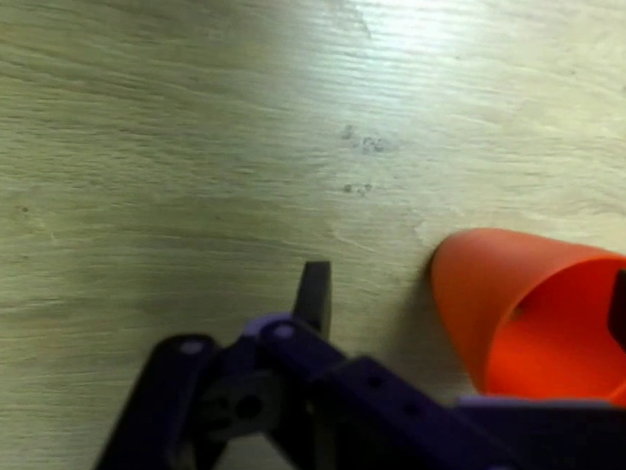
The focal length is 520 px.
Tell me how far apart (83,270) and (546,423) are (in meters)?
0.28

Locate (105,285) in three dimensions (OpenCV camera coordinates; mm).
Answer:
(-119, 29, 316)

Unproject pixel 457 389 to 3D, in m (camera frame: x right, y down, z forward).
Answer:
(0.096, 0.102, 0.339)

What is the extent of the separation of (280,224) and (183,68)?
0.10 meters

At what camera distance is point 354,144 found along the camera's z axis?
0.31 metres

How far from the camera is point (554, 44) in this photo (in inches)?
12.26

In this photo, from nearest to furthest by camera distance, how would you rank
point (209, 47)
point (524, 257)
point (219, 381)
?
point (219, 381) < point (524, 257) < point (209, 47)

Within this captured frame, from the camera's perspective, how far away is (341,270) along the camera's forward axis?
32.4 cm

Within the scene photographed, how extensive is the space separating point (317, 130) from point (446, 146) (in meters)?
0.08

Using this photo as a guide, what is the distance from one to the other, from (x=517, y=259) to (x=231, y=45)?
0.19m

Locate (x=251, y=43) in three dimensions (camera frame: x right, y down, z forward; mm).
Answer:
(-34, -107, 299)

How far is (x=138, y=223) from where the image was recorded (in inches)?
12.28

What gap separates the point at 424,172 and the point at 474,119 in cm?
4.5

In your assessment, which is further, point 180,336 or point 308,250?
point 308,250

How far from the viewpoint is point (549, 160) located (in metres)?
0.32

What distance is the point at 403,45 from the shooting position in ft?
1.00

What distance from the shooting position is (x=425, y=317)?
33.2 cm

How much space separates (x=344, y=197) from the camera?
0.32m

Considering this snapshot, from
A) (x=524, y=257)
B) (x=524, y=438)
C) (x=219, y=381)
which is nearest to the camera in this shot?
(x=524, y=438)

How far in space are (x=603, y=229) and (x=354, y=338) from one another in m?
0.18

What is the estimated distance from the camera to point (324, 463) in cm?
10.2

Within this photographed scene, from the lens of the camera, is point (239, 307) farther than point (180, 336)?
Yes

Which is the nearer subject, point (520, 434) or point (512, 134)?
point (520, 434)
